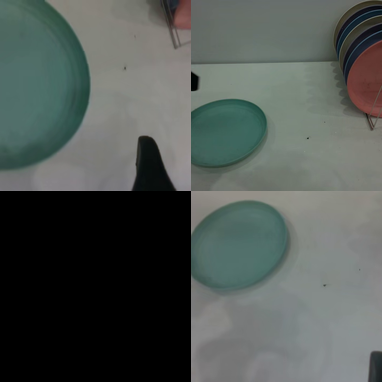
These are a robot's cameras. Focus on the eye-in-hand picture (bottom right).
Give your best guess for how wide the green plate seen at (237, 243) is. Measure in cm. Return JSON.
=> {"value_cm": 20.2}
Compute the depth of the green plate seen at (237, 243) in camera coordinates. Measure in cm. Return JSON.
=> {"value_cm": 54.6}
